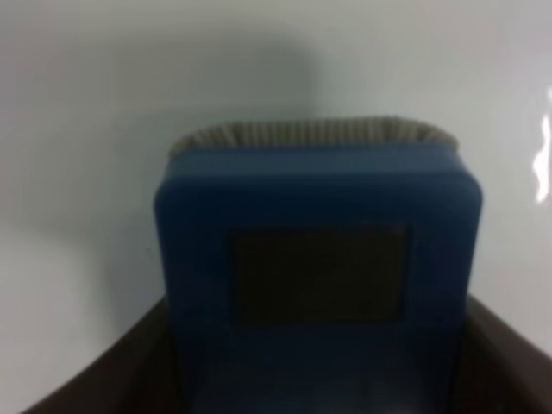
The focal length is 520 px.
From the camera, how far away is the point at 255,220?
9.1cm

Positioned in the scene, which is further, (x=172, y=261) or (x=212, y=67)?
(x=212, y=67)

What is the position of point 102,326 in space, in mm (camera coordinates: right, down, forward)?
(-51, 36, 156)

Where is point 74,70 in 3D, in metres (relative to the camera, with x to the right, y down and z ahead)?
(-0.051, -0.034, 0.134)

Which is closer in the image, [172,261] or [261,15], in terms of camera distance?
[172,261]

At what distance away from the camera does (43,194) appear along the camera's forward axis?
14.3cm

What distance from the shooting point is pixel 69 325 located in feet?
0.507

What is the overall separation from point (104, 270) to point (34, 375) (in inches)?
1.62

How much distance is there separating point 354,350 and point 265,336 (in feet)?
0.058

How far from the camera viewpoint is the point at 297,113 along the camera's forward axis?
0.453 ft

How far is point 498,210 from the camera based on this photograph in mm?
144

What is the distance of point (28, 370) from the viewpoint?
15.8 cm

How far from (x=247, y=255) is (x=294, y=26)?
66 millimetres

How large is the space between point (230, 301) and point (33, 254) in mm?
78

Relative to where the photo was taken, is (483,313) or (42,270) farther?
(42,270)

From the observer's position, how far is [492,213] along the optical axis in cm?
14.5

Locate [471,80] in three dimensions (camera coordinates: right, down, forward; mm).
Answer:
(49, -31, 133)

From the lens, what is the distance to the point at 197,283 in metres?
0.097

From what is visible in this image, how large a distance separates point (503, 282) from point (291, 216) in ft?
0.292

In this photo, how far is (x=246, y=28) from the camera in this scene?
0.132m
